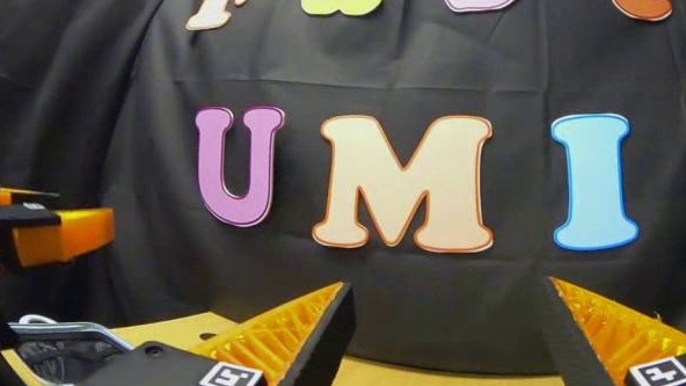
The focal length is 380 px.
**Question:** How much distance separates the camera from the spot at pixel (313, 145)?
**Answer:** About 790 mm

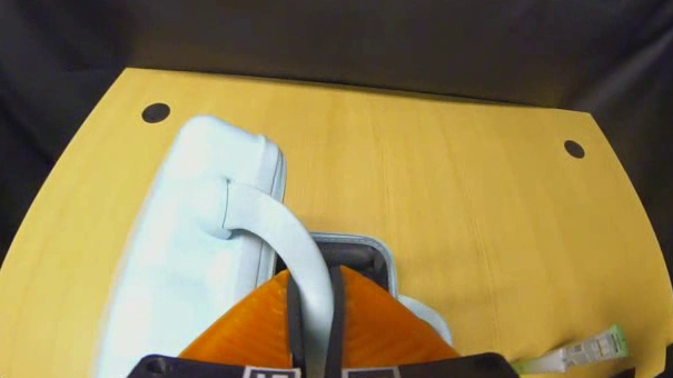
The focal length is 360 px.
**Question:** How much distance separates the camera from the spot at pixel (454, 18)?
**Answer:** About 528 mm

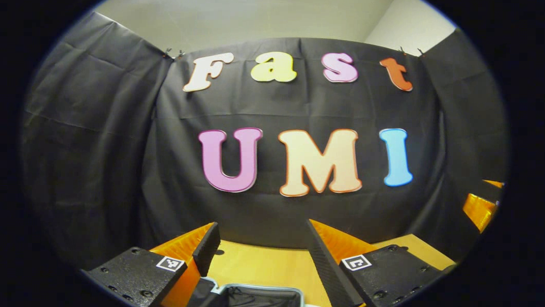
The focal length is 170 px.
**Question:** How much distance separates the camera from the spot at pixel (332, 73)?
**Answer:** About 701 mm

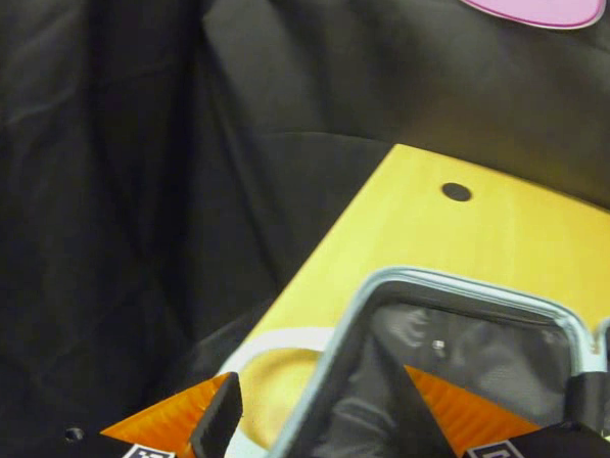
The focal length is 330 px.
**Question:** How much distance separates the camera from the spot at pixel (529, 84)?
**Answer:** About 391 mm

